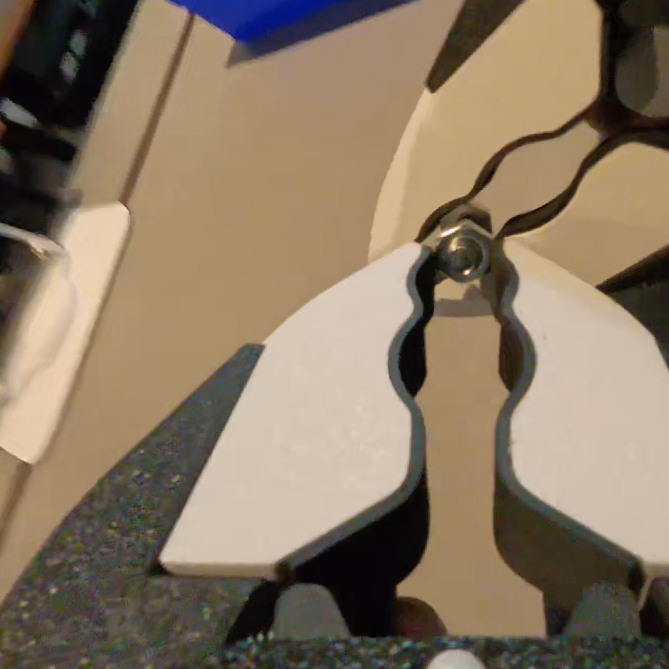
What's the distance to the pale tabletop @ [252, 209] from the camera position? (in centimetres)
About 40.8 centimetres

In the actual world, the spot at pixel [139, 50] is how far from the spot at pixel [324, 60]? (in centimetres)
About 37.4 centimetres

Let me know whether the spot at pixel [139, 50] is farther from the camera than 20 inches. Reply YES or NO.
YES

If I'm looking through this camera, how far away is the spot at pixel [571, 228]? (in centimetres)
About 13.1 centimetres

